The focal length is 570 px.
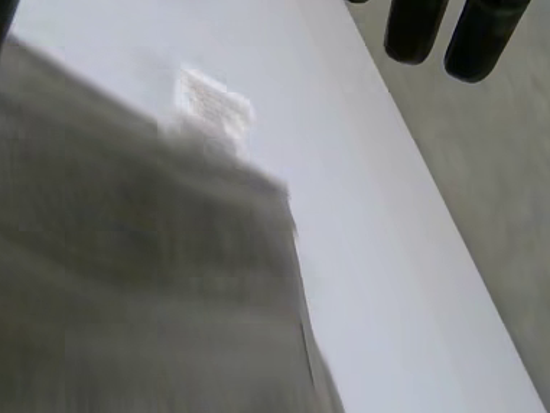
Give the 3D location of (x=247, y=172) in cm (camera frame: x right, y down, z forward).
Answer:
(-1.8, -2.2, 36.9)

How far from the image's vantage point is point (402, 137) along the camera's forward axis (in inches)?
25.92

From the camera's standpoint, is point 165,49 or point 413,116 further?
point 413,116

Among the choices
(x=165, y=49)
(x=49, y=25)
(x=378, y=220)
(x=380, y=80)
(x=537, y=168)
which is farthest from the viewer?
(x=380, y=80)

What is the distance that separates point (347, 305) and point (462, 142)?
0.338 m

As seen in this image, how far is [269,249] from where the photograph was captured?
34.2cm

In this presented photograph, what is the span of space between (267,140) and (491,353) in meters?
0.294

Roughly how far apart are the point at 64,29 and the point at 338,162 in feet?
0.857

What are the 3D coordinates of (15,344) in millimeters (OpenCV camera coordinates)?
(-87, 46, 186)

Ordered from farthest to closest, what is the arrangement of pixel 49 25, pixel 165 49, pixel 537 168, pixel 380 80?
pixel 380 80 > pixel 537 168 > pixel 165 49 > pixel 49 25

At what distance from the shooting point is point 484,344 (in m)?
0.527

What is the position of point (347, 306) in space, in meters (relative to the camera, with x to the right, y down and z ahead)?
(0.048, 0.067, 0.383)

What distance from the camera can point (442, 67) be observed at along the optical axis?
2.220 ft

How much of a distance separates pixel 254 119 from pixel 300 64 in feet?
0.512

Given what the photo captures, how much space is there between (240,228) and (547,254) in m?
0.381

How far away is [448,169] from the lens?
0.652m

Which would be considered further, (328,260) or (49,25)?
(328,260)

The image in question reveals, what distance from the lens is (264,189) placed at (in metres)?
0.374

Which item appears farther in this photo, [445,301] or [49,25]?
[445,301]

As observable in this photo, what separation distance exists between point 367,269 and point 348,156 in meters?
0.126

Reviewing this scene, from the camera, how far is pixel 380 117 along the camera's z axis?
2.099 ft

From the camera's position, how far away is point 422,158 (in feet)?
2.211

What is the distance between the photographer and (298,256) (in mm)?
365
